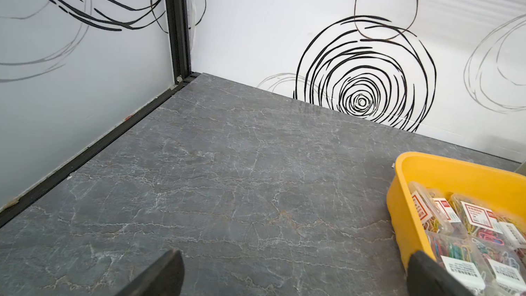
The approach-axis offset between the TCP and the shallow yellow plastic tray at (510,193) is 21 centimeters.
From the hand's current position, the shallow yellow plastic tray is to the right.
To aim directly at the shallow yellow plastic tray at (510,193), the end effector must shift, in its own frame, down.
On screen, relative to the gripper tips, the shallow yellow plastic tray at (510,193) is higher.
